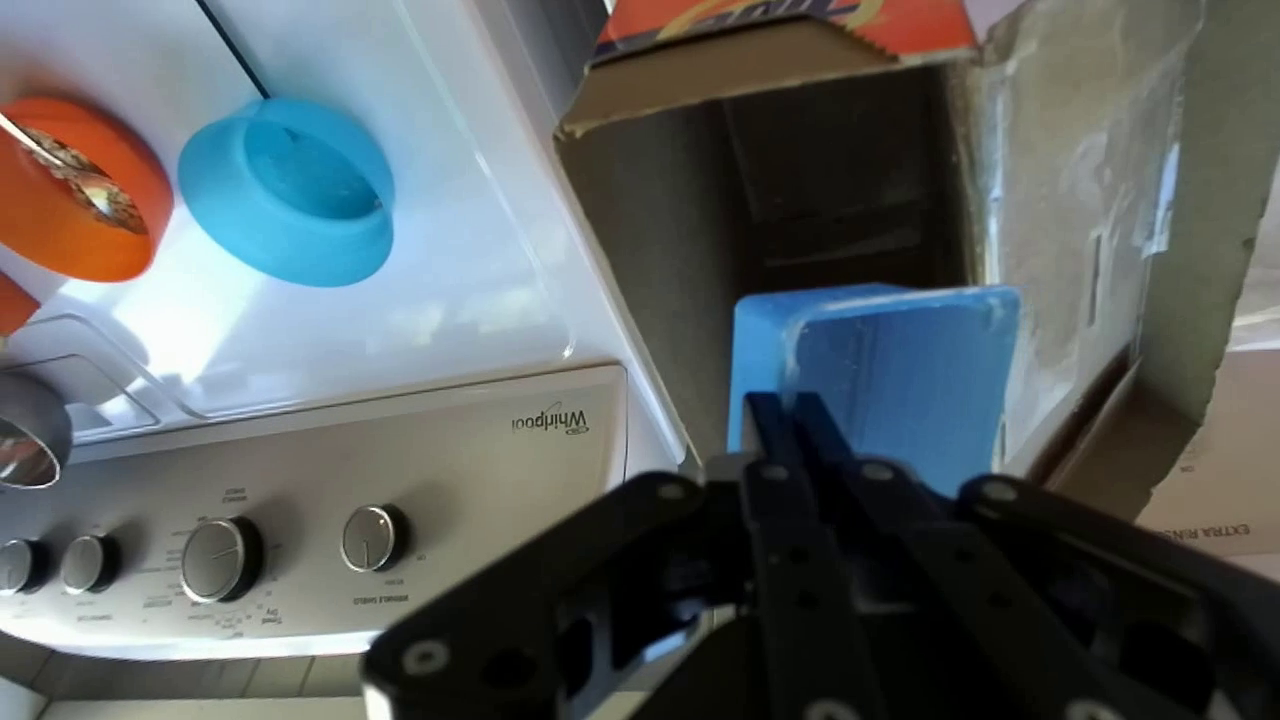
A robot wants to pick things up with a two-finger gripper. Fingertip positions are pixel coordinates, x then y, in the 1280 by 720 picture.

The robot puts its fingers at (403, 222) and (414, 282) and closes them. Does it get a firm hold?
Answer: No

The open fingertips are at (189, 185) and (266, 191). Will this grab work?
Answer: Yes

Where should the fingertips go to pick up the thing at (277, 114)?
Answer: [[325, 209], [416, 263]]

